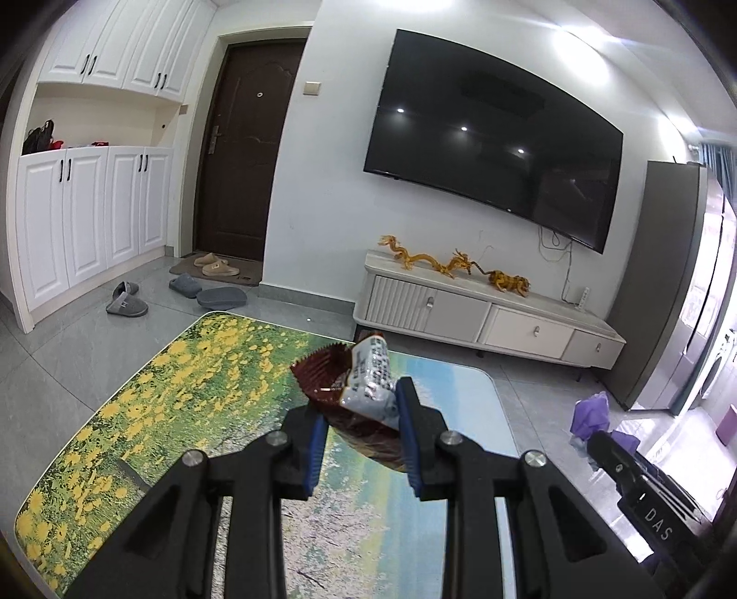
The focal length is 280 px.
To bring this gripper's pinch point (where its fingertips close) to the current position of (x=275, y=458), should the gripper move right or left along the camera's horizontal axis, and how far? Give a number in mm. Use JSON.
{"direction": "left", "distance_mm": 25}

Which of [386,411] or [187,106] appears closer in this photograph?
[386,411]

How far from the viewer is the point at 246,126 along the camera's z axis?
5.876 feet

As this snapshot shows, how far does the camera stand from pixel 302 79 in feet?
3.771

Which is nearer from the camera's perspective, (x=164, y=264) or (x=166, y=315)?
(x=166, y=315)

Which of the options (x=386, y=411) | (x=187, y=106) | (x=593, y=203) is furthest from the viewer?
(x=187, y=106)

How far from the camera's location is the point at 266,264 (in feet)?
5.298

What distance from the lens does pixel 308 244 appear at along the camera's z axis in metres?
1.535

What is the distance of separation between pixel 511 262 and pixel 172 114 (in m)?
2.771

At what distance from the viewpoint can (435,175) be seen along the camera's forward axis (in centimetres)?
126.9

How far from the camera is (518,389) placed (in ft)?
4.261

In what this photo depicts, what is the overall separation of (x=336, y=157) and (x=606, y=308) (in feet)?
6.981

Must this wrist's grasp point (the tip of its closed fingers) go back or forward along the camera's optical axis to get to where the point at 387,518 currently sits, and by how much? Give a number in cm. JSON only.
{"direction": "forward", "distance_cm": 10.5}

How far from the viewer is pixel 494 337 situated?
4.498 ft

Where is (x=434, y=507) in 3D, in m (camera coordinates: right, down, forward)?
(0.078, 0.218, 0.252)

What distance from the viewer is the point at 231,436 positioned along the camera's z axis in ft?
0.947

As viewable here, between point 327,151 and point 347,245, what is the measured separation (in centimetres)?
52.9

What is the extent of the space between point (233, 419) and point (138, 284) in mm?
1799

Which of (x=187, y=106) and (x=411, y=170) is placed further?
(x=187, y=106)

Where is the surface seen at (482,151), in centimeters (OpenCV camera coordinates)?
(60.5, -81.1, 118.9)

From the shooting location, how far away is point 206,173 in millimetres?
1955

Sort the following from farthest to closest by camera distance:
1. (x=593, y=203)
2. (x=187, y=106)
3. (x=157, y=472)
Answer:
1. (x=187, y=106)
2. (x=593, y=203)
3. (x=157, y=472)

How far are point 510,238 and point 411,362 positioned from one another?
1.277m

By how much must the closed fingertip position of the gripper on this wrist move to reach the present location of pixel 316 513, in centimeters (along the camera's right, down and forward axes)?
(-4.8, 16.9, 9.7)

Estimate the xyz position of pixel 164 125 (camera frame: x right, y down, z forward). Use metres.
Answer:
(-1.669, -1.548, 1.521)

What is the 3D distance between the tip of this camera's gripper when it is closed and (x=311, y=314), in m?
1.507

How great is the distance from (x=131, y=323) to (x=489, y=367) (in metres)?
1.951
